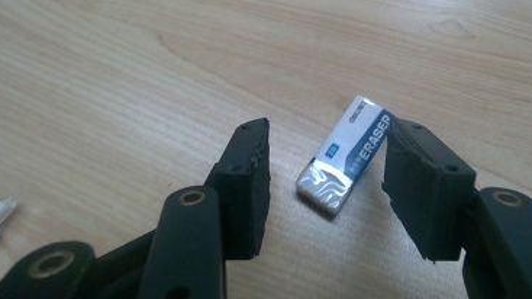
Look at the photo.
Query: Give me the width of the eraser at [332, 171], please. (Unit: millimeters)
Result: 17 mm.
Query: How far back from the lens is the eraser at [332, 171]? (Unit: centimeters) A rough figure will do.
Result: 11 cm.
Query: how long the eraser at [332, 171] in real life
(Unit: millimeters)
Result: 43 mm.
